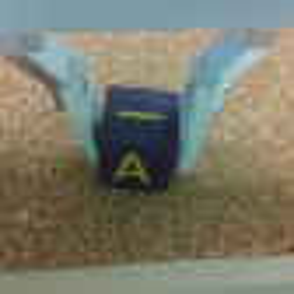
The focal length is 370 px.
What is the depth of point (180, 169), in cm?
18.7
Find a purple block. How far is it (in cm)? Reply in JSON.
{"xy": [138, 134], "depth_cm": 16.0}
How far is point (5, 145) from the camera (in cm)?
18.7
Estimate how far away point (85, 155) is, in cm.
19.0
